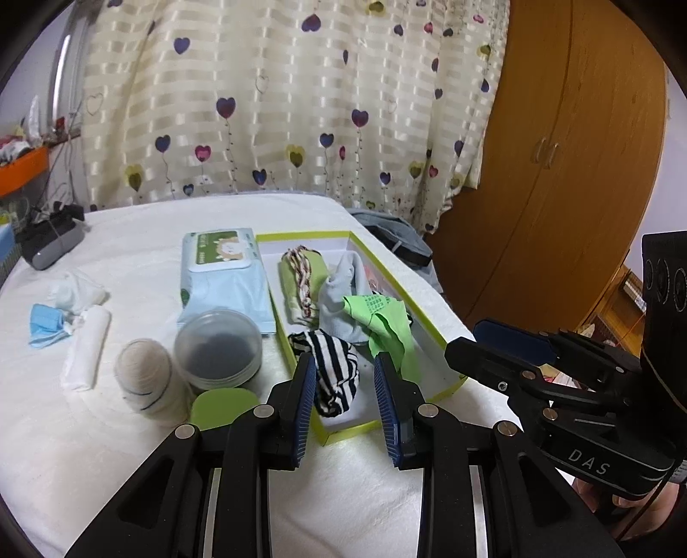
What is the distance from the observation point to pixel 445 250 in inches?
42.89

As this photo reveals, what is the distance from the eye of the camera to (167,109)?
41.9 centimetres

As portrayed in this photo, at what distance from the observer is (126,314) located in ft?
0.76

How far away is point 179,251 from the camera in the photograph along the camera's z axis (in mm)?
337

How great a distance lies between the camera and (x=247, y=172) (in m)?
0.65

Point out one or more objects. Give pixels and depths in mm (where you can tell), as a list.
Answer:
- white rolled cloth [86,348]
- grey sock [339,296]: 221 mm
- blue mask [47,326]
- braided cord [301,279]
- black-and-white striped sock [335,369]: 193 mm
- beige roll [146,378]: 123 mm

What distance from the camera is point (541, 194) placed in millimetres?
661

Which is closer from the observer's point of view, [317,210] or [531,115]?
[317,210]

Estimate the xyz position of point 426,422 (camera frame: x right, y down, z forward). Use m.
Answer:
(0.025, 0.040, 0.070)

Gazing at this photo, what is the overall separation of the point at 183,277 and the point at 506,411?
38.2 centimetres

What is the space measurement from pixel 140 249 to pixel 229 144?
0.45m

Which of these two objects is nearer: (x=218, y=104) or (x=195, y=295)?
(x=195, y=295)

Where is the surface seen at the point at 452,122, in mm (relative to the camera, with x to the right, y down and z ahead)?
(397, -613, 754)

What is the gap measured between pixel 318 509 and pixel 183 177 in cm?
74.5

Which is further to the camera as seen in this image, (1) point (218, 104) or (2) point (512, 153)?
(2) point (512, 153)

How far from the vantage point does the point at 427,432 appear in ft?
0.23

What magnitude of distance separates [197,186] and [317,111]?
397 millimetres

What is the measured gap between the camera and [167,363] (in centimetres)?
14.0
